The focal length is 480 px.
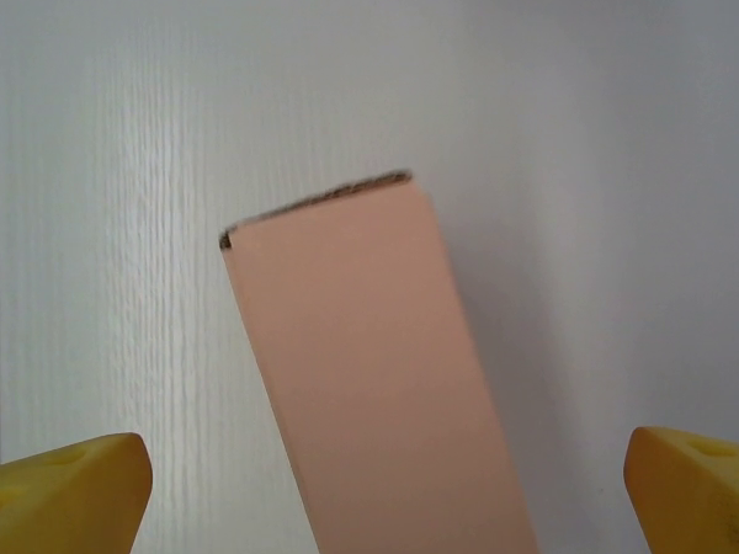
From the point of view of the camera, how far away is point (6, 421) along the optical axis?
0.190 m

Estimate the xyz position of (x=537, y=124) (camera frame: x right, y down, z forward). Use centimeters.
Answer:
(7.1, -6.4, 19.9)

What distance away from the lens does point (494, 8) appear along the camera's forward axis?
201 mm

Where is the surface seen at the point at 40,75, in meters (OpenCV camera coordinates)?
(-0.133, -0.082, 0.195)

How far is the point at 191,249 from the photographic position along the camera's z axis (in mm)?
194

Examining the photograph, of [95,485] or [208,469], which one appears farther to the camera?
[208,469]

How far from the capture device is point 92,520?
7.9cm

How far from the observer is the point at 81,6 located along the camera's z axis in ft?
0.646

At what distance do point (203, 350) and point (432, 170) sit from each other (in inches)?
4.63

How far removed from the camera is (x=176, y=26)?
197 millimetres

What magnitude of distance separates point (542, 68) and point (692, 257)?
0.337 ft

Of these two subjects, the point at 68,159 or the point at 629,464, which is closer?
the point at 629,464

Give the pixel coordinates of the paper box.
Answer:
[377,383]

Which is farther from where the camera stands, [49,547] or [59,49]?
[59,49]

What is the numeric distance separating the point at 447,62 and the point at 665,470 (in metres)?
0.172

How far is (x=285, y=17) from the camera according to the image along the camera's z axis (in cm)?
19.8

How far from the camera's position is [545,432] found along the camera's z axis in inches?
7.66

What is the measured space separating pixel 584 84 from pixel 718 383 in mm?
139
